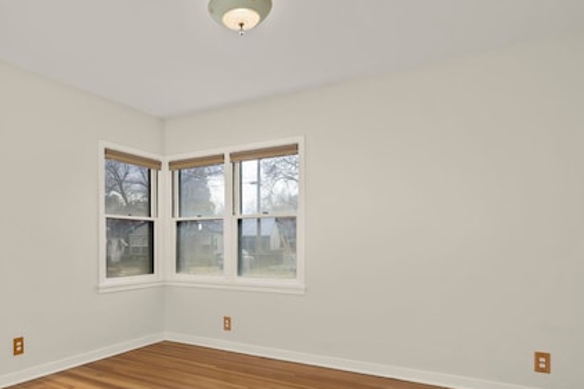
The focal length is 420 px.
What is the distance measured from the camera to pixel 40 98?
11.2 feet

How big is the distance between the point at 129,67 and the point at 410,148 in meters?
2.35

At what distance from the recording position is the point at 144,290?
4.29 m

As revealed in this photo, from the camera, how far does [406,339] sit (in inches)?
134

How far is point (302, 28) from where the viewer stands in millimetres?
2897

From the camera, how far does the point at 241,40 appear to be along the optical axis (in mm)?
3029

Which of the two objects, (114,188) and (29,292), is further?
(114,188)

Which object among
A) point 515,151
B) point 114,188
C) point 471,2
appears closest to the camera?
point 471,2

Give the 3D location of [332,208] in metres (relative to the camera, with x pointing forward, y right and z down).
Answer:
(3.78, 0.35, 0.14)

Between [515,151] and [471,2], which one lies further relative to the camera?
[515,151]

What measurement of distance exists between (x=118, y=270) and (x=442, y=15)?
11.6ft

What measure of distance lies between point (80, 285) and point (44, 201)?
2.71 ft

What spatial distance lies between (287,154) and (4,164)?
2.38m

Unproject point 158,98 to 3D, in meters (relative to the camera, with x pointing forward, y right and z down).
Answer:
(4.08, -1.31, -0.92)

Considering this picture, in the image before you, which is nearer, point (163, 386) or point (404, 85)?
point (163, 386)

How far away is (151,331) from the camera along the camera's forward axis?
14.2 ft

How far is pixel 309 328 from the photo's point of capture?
12.4ft

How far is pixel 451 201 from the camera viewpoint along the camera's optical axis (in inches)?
132

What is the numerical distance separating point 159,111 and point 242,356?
2.69m

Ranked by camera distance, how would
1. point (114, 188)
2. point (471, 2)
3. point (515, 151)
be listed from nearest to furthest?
point (471, 2) < point (515, 151) < point (114, 188)

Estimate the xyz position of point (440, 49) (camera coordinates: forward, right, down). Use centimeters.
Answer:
(327, 106, -103)

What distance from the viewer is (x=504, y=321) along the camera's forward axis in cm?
310

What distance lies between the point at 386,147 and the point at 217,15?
178cm
